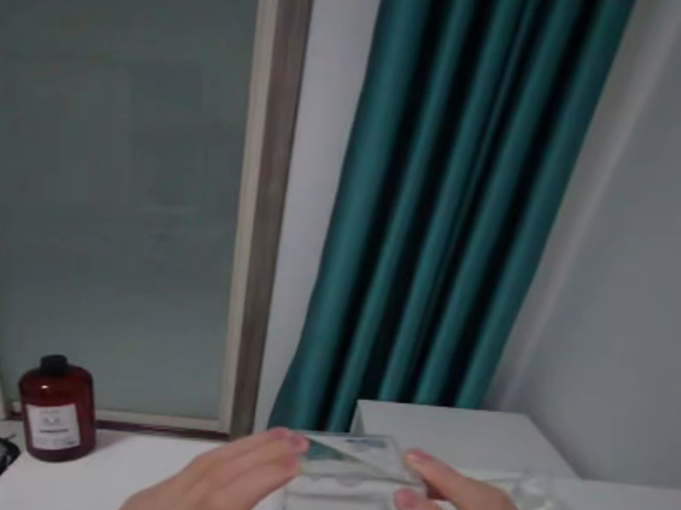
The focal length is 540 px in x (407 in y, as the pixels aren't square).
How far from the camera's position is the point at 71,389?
0.498 meters

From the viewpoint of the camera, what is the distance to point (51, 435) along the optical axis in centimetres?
48.6

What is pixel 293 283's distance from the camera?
1.364m

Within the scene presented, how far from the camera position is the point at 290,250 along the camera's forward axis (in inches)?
52.61

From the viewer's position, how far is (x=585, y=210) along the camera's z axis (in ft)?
4.323

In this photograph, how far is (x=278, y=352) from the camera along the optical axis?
1433 mm

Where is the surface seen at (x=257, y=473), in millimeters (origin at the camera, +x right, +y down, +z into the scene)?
(-37, 132, 227)

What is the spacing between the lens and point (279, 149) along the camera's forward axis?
4.153 ft

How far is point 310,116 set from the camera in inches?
49.10

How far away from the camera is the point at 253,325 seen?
1.402 metres

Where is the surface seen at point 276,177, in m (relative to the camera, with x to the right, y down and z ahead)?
(-0.153, -0.226, 1.273)
